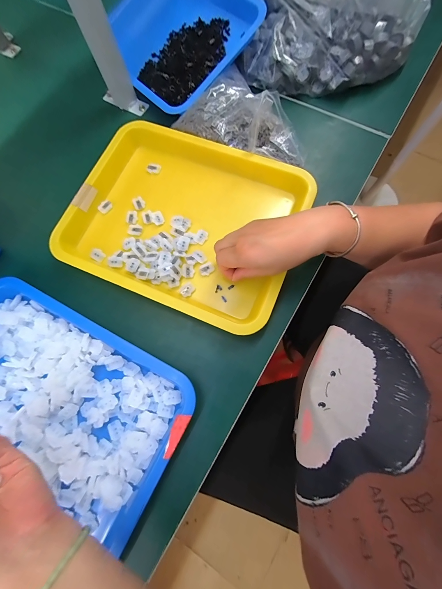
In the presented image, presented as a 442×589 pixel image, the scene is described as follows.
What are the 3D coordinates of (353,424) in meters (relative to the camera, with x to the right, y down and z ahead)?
(0.115, 0.113, 0.214)

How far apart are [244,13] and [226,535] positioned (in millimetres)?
1508

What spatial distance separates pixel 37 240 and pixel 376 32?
689 millimetres

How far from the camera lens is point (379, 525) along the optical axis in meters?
0.15

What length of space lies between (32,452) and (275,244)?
1.271 ft

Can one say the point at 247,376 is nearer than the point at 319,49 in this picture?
Yes

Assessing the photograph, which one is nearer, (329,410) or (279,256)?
(329,410)

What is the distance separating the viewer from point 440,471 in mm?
165

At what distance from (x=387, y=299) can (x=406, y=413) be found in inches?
4.03

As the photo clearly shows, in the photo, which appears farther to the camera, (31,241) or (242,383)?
(31,241)

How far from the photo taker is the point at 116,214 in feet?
1.30

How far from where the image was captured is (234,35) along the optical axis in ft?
1.43

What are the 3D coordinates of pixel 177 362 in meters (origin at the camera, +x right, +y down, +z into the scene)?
(-0.059, 0.092, 0.333)

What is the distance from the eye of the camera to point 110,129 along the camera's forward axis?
1.549 feet

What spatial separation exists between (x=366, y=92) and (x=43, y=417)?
0.74 m

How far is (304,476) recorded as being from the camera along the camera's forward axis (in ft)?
0.77

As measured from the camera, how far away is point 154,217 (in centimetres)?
38.4

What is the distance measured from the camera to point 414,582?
5.13 inches

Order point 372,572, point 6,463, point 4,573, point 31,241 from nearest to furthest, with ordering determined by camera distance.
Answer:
1. point 372,572
2. point 4,573
3. point 6,463
4. point 31,241

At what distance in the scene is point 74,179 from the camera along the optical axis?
0.47m

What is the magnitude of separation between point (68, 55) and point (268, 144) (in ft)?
1.48

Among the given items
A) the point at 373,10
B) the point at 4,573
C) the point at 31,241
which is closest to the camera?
the point at 4,573

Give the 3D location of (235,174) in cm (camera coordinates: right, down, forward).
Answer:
(2.3, -19.5, 40.0)
